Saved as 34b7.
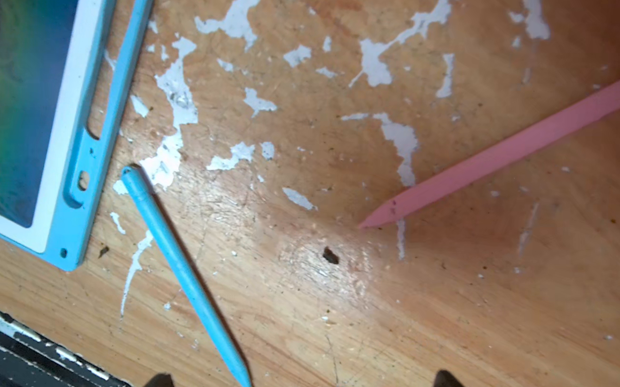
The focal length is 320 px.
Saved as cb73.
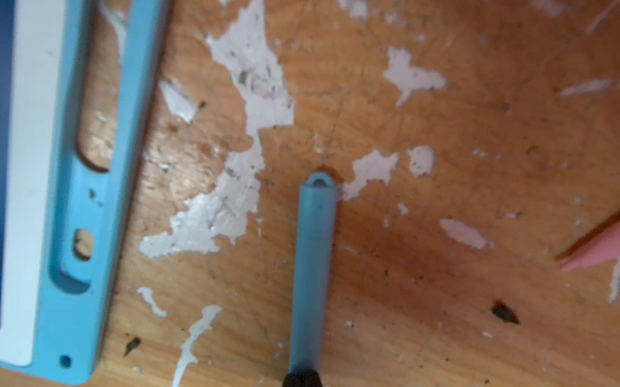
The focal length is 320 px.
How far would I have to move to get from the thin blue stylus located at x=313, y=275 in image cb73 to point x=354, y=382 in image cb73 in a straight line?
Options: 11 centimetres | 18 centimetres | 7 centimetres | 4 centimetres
4 centimetres

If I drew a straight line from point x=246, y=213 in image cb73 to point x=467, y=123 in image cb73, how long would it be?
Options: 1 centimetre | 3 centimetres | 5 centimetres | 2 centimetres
5 centimetres

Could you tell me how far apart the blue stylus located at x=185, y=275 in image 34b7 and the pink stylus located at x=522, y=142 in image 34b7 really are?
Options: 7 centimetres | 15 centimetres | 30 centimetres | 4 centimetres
15 centimetres

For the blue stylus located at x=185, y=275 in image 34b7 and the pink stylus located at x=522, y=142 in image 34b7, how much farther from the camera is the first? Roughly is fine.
2 centimetres

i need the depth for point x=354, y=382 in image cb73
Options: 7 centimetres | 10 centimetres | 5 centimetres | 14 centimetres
10 centimetres

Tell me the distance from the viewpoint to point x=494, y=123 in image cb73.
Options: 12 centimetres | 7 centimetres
7 centimetres

